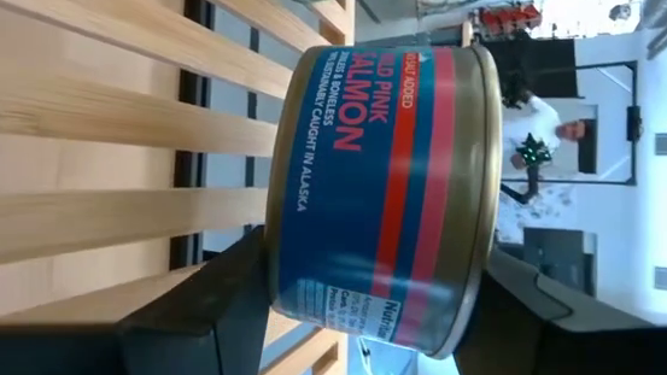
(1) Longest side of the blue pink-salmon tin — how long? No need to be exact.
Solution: 8 centimetres
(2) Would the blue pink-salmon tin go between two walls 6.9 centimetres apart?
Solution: yep
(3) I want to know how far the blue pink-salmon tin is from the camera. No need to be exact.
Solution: 9 centimetres
